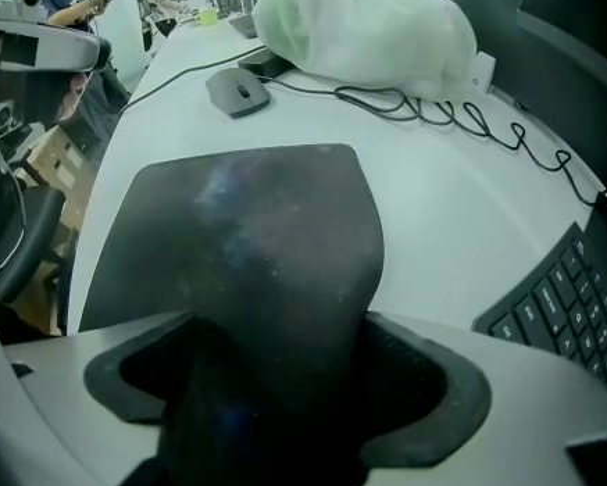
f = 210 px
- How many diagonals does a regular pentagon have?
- A regular pentagon has five diagonals.
- Camera-to-point at pixel (466, 221) range? Report lengths in centimeters.
- 13.7 centimeters
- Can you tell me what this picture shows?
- A gripper's-eye view of a white desk with a dark, space-patterned mouse pad, a computer mouse, a pale plastic bag, a coiled black cable and part of a black keyboard.
- farther from camera: point (409, 296) or point (168, 164)?
- Point (168, 164)
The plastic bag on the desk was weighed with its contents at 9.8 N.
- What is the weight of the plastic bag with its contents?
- 9.8 N
- Based on this photo, what's the distance between the point at pixel (466, 221) and point (214, 132)? Report lengths in centimeters.
- 24.6 centimeters
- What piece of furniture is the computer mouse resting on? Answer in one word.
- Desk
